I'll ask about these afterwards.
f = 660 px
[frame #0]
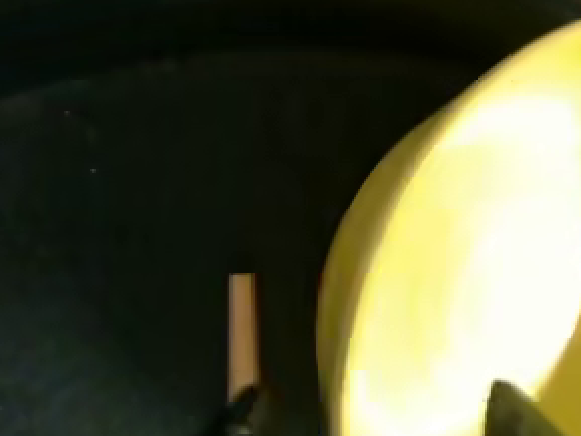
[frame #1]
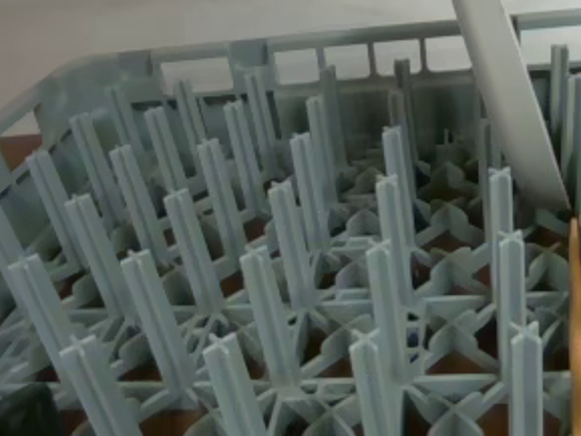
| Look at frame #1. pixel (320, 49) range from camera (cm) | 49.8 |
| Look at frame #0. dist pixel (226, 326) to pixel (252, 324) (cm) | 0.5 |
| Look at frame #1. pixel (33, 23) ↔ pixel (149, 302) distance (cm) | 44.6 |
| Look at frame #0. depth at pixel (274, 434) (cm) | 14.0 |
